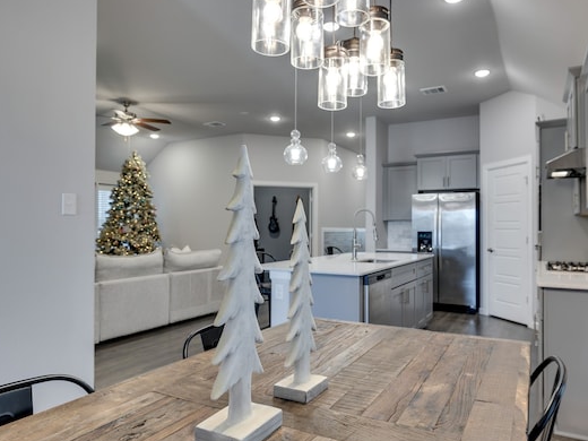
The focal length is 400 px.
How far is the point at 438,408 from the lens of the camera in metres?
0.98

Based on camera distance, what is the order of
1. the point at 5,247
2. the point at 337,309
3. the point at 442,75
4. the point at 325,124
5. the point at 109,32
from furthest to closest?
the point at 325,124
the point at 442,75
the point at 109,32
the point at 337,309
the point at 5,247

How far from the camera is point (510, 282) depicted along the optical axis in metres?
5.14

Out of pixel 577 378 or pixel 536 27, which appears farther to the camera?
pixel 536 27

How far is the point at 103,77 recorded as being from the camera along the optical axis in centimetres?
509

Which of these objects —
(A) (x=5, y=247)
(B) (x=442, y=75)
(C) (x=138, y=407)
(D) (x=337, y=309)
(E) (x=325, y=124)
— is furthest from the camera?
(E) (x=325, y=124)

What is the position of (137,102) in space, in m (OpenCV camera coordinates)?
(-2.26, -1.71, 6.04)

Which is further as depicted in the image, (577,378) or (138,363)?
(138,363)

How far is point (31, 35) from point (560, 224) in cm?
416

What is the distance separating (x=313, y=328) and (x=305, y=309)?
64 mm

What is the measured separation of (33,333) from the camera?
2228 millimetres

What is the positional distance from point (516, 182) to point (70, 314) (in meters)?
5.07

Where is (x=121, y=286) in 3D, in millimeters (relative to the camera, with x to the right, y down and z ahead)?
(-1823, 705, 4403)

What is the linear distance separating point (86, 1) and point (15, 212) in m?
1.30

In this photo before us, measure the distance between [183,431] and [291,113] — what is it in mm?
5971

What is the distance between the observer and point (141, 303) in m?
4.62

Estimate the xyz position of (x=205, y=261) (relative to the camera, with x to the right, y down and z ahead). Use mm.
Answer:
(-1168, 549, 5435)

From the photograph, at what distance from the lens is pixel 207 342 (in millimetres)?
1644

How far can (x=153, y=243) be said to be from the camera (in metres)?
6.77

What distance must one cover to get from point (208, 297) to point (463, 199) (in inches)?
151

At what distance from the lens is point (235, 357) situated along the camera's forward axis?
831mm

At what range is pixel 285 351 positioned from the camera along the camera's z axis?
1.50m
